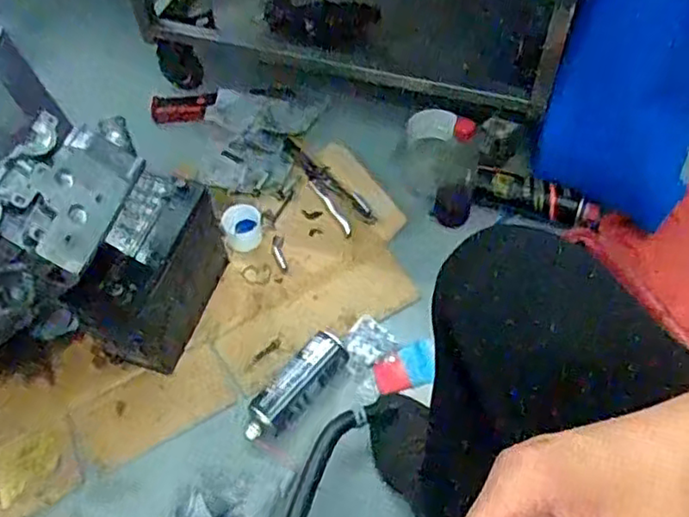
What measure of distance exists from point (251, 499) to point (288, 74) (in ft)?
2.57

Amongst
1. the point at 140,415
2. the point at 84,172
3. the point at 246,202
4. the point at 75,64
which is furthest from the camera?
the point at 75,64

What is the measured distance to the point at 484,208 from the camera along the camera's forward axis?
1.15 metres

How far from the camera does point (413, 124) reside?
118.1 centimetres

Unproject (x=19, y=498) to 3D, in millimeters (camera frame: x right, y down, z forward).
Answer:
(-456, 336, 899)

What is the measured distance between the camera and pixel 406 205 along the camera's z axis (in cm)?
115.9

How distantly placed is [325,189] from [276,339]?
30.6 cm

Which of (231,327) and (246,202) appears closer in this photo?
(231,327)

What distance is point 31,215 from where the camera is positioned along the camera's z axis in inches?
27.90

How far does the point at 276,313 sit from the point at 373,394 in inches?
8.41

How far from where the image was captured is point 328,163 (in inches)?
47.05

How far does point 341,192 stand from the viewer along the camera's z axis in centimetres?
116.6

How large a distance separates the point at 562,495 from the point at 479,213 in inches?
35.32

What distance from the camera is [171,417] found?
37.57 inches

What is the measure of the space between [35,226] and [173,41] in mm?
688

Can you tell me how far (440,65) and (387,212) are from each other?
0.943 ft

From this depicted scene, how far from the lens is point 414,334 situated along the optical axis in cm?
101.8

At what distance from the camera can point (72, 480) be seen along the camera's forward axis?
91.5 cm

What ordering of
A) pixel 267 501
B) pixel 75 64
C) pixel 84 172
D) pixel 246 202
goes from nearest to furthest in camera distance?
pixel 84 172
pixel 267 501
pixel 246 202
pixel 75 64

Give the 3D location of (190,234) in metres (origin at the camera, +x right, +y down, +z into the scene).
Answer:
(-0.228, -0.035, 0.950)

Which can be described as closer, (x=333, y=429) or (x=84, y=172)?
(x=84, y=172)

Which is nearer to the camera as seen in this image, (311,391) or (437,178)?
(311,391)

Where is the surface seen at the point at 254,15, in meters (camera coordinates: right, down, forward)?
(-0.180, -0.484, 1.279)
